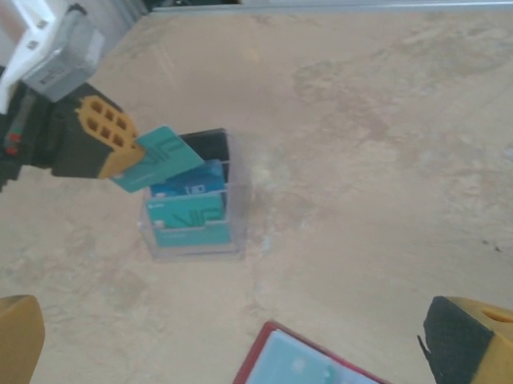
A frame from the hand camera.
Give me the fingertip distance to the thin teal card @ x=160, y=150.
a) 145.8 cm
b) 24.2 cm
c) 44.0 cm
d) 80.1 cm
Answer: b
